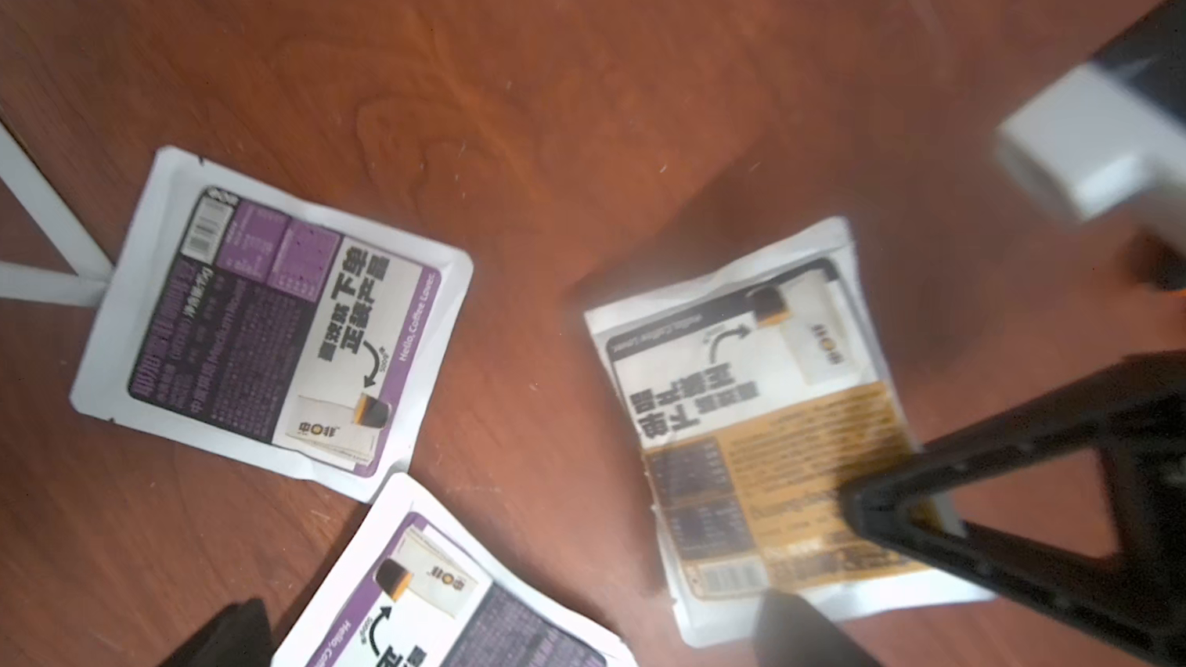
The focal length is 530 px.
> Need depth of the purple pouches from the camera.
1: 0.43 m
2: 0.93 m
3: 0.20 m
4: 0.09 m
3
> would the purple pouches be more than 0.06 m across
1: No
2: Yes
2
